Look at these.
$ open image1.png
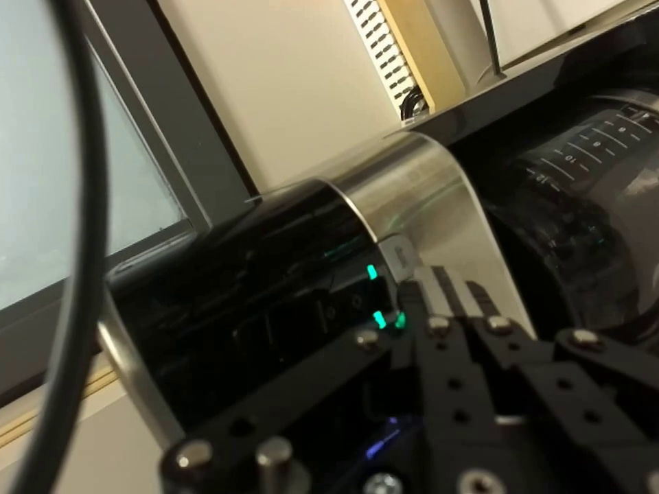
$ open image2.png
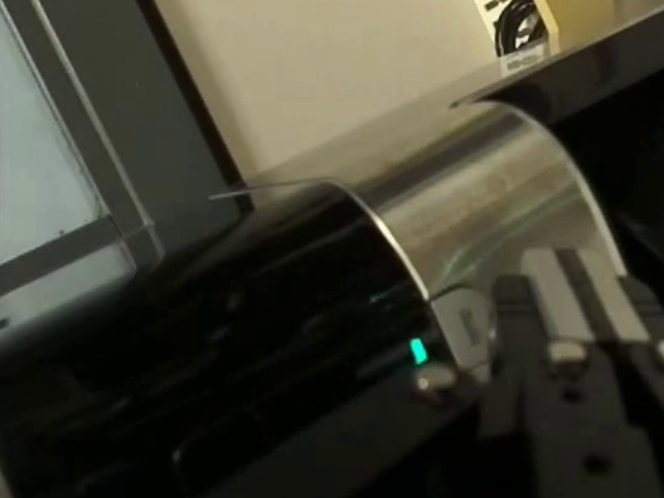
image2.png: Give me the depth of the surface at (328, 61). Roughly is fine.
583mm

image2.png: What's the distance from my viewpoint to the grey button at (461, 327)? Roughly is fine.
176mm

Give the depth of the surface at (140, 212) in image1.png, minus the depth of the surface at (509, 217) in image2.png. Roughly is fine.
377mm

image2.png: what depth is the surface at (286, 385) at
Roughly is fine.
175mm

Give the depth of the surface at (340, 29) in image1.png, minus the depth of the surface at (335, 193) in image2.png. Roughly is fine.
393mm

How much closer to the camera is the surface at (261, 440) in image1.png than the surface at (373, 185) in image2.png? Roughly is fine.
100mm

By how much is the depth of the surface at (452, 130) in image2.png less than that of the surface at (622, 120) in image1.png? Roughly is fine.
50mm

